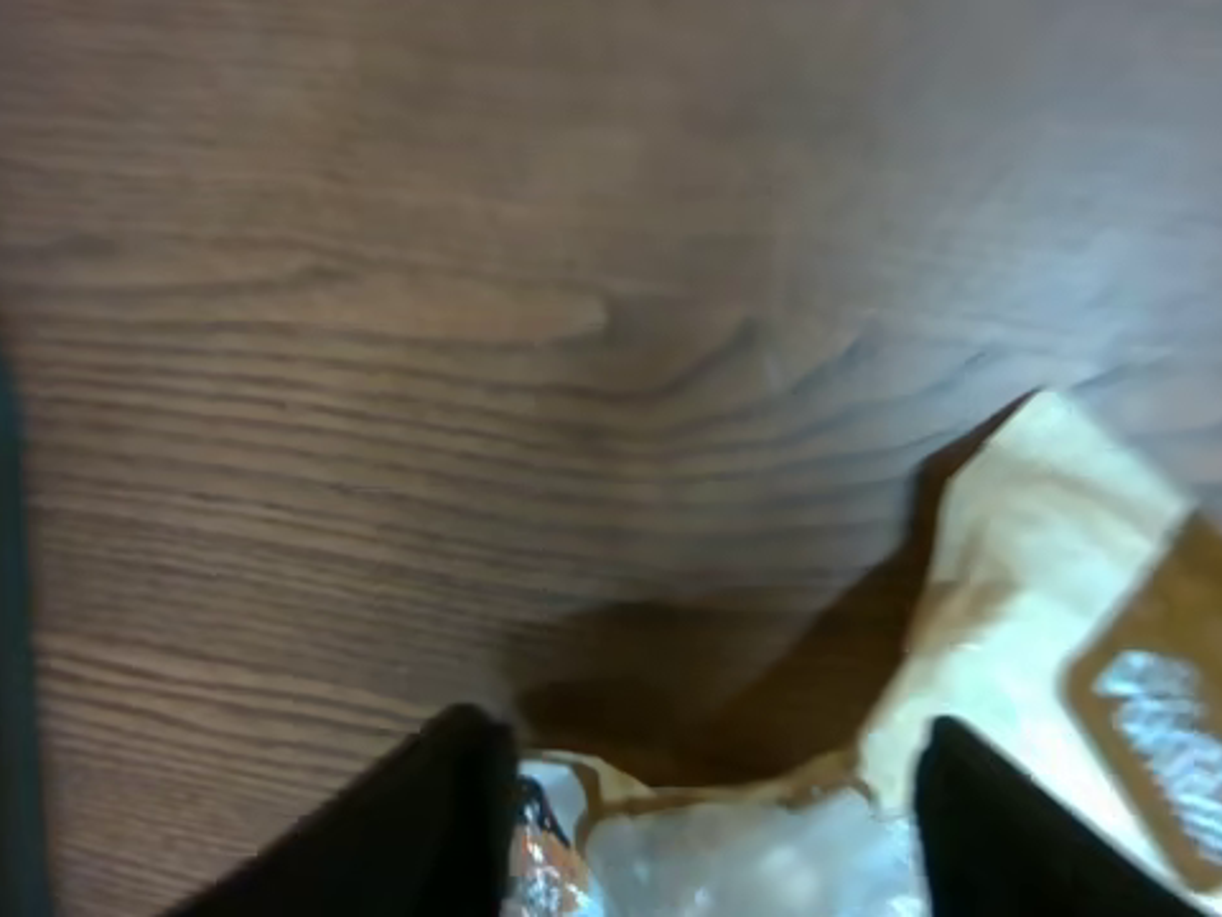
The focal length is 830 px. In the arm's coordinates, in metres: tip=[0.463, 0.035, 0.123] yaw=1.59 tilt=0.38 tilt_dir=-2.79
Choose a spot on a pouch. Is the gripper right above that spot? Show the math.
Pouch: pixel (1164, 666)
Spot straight below the gripper: (768, 541)
Error right in the picture ≈ 0.086 m
Error up in the picture ≈ -0.016 m
Picture right, in the arm's axes = (cos(yaw), sin(yaw)) = (cos(1.59), sin(1.59)) = (-0.019, 1.000)
Picture up, in the arm's axes = (-sin(yaw), cos(yaw)) = (-1.000, -0.019)
Move = error right * picture right + error up * picture up = 0.086 * (-0.019, 1.000) + (-0.016) * (-1.000, -0.019) = (0.014, 0.086) m
New position = tip + move = (0.463, 0.035) + (0.014, 0.086) = (0.477, 0.121) m
Length of the move = sqrt(0.014^2 + 0.086^2) = 0.087 m
Lined up (within 0.02 m)? 0.087 >= 0.02, so no
